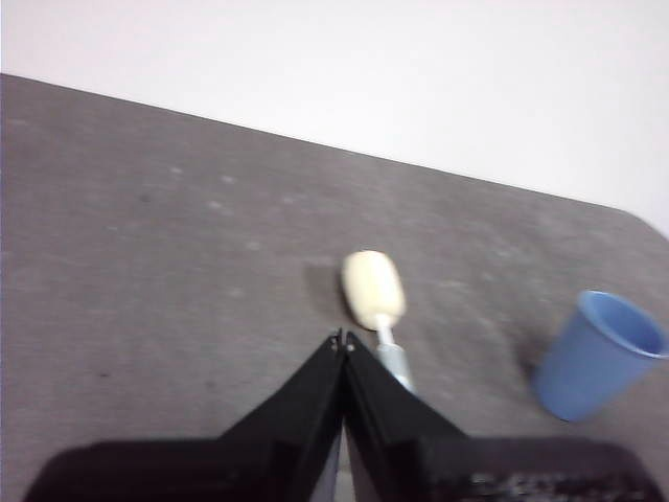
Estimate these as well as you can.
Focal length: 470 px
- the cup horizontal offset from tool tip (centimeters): right by 21.7
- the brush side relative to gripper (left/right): right
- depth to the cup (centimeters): 40.5
